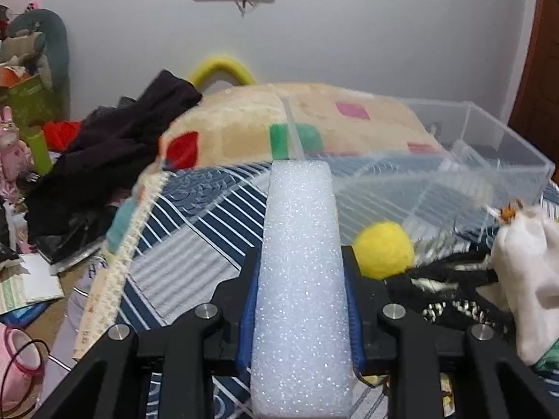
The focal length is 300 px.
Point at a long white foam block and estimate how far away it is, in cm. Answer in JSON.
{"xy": [301, 379], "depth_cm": 6.8}
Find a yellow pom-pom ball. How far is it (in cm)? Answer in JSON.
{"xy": [384, 253], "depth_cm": 18.9}
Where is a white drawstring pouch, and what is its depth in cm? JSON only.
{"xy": [534, 257], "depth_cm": 11.9}
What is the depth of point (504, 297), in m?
0.12
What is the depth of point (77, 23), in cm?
107.3
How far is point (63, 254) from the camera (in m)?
0.45
